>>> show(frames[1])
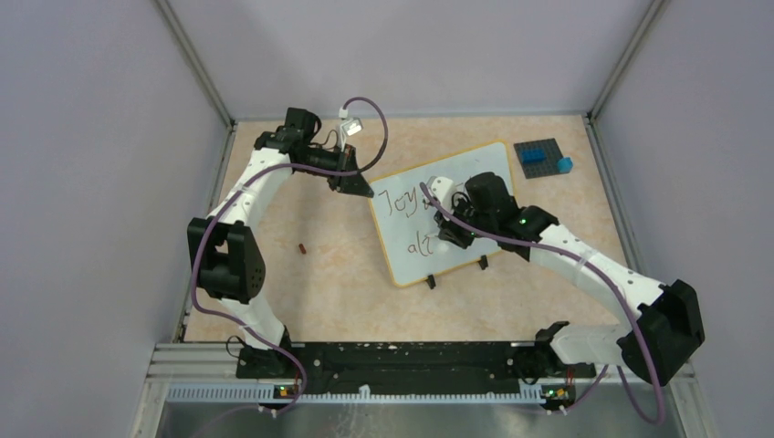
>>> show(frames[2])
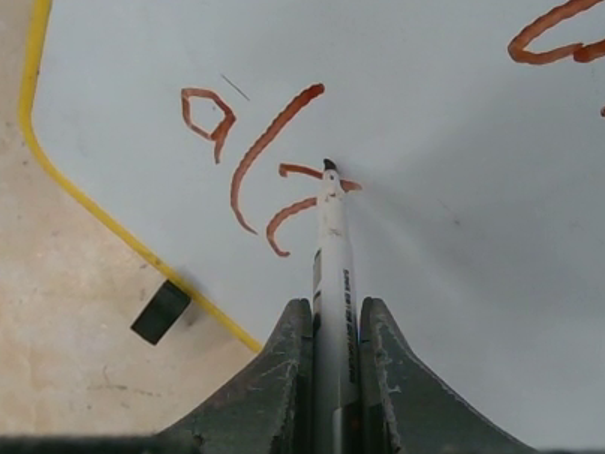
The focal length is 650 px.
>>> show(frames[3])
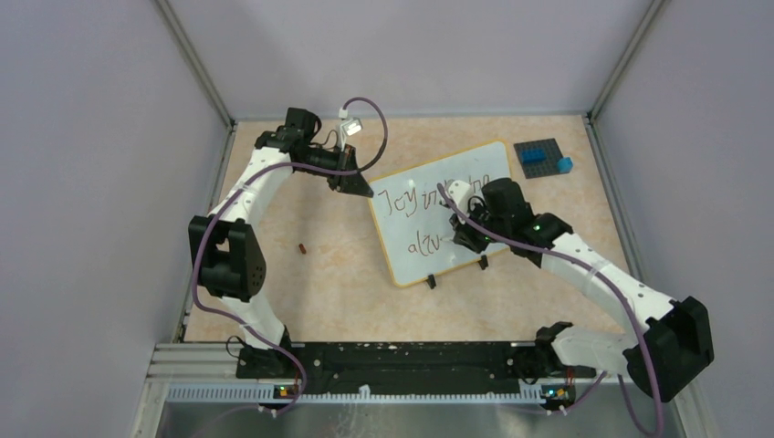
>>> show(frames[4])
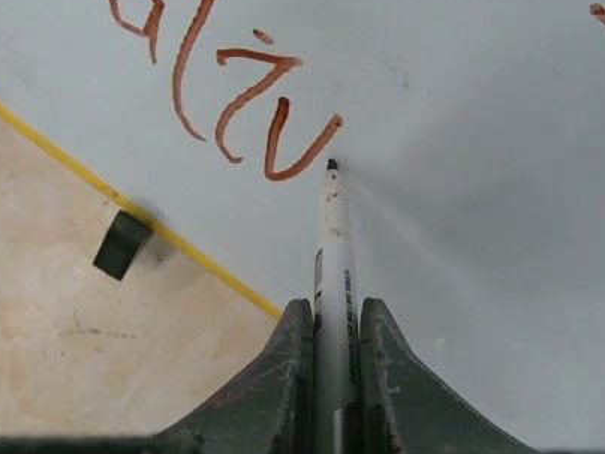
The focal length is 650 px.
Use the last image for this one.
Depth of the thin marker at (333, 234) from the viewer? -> It's roughly 6 in from the lens.
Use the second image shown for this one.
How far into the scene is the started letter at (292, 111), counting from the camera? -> 7 in.
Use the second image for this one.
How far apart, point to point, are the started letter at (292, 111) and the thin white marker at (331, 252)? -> Around 2 in.
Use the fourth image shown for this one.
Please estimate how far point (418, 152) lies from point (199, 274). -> Approximately 6 in.
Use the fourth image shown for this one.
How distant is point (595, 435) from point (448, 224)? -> The distance is about 4 in.
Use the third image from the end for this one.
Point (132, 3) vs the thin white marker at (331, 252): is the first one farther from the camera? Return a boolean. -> true
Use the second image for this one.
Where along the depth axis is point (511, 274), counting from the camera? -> About 7 in.
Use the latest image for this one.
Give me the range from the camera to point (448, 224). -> 7 in.
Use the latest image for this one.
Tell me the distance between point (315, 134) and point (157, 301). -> The distance is about 5 in.
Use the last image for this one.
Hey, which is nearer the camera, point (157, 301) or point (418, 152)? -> Point (418, 152).
